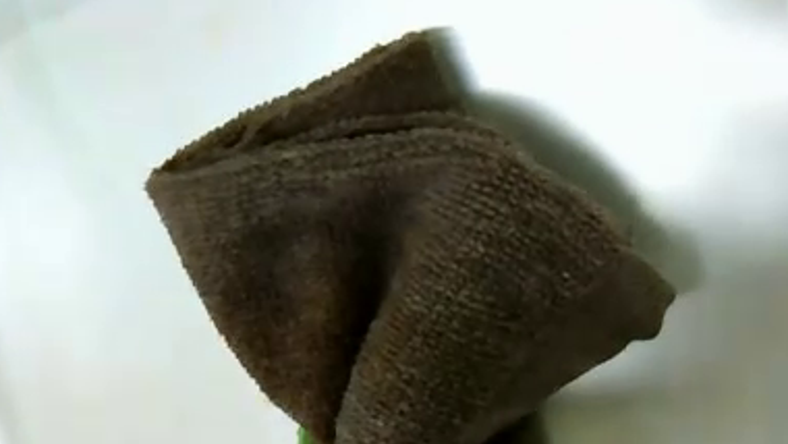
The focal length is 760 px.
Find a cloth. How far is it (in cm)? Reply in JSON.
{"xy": [401, 270], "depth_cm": 11.7}
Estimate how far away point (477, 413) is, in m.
0.115
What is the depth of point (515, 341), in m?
0.112
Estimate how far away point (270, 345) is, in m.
0.126
